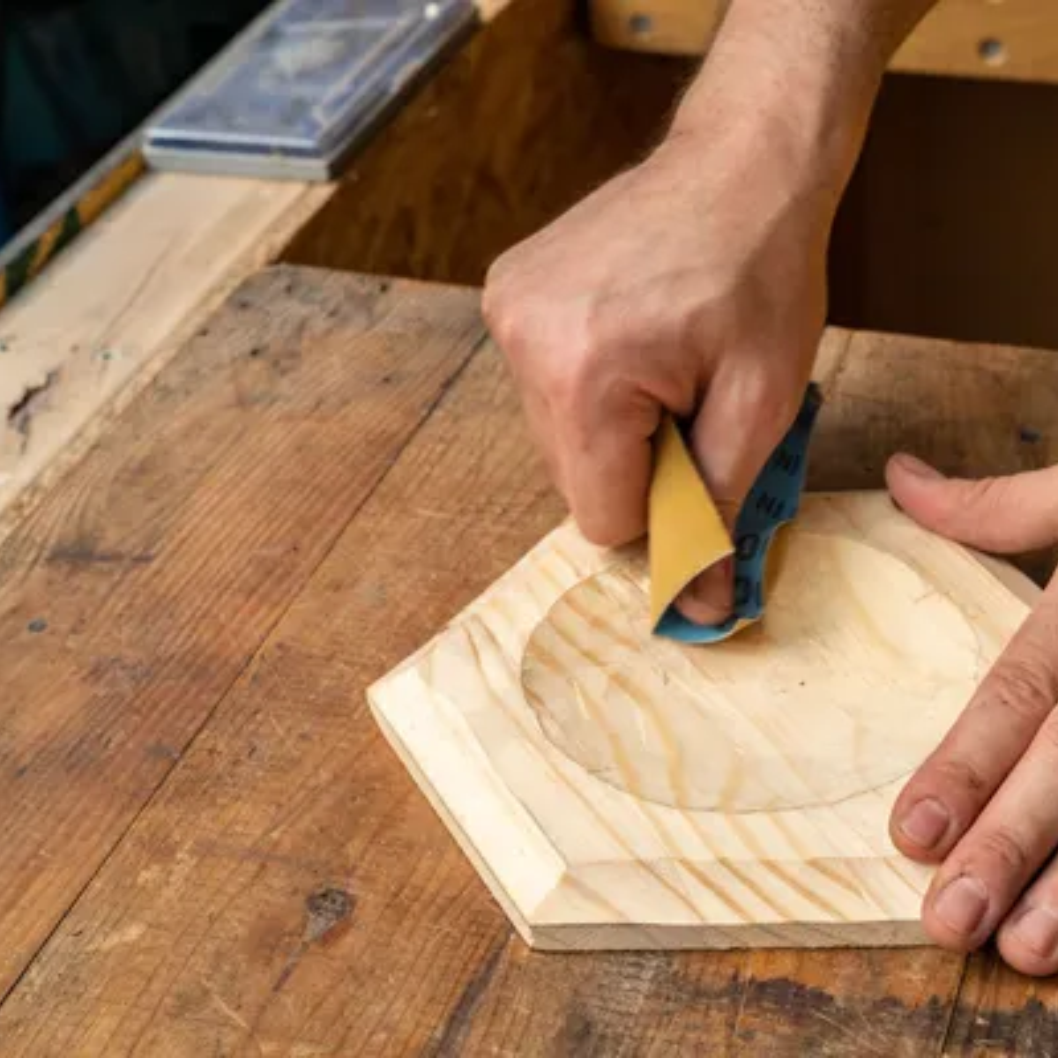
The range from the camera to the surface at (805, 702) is 70 centimeters.
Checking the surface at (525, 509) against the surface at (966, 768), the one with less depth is the surface at (966, 768).
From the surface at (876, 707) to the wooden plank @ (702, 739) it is 5 centimeters.
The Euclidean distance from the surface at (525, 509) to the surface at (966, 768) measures 18 centimeters.
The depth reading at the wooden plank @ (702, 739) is 69 centimeters.
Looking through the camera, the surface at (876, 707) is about 70 centimeters away.
